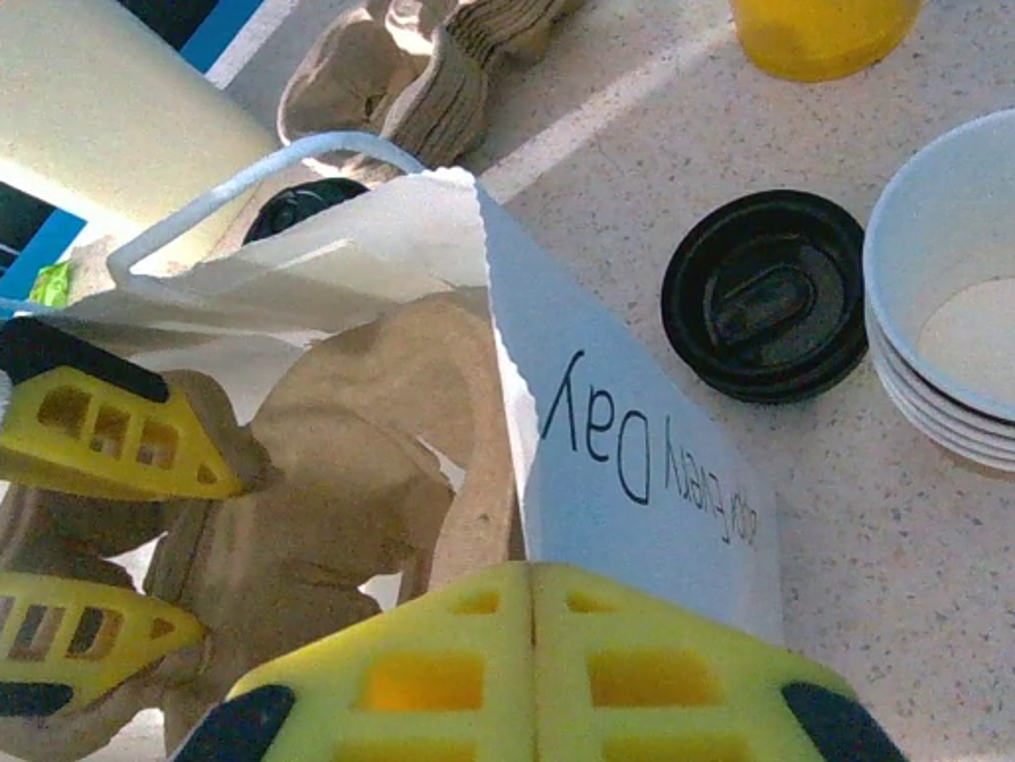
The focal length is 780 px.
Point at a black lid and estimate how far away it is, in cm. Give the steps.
Pixel: (763, 297)
Edges: (759, 195), (767, 402)
Size in pixels = sqrt((767 - 759)^2 + (402 - 195)^2) = 207 px
Actual size: about 9.1 cm
Depth = focal length * actual size / size in pixels = 780 * 9.1 / 207 = 34.3 cm
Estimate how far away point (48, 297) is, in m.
0.61
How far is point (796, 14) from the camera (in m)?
0.36
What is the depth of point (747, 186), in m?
0.39
